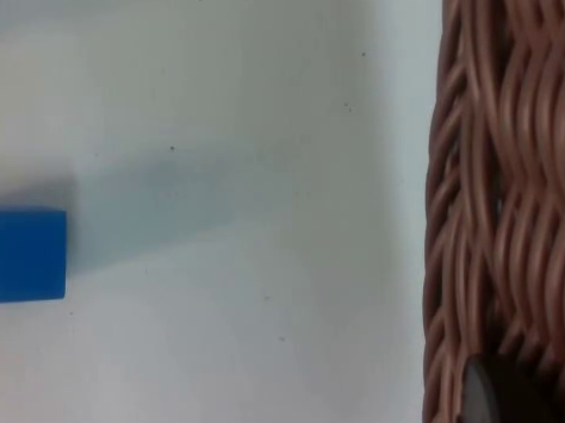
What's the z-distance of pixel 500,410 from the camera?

Approximately 12.1 centimetres.

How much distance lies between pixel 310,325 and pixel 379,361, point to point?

Best guess: 4.1 centimetres.

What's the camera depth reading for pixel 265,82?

Roughly 29.6 centimetres from the viewpoint.

